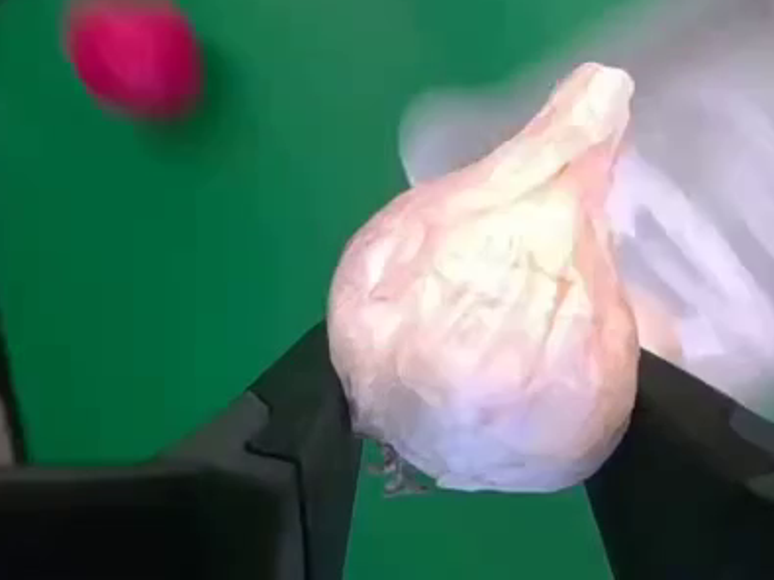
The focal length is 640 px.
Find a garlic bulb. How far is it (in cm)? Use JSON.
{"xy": [483, 332], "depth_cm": 7.3}
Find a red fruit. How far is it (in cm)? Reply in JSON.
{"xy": [134, 53], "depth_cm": 33.1}
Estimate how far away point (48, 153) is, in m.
0.406
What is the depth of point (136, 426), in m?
0.331
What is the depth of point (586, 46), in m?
0.309
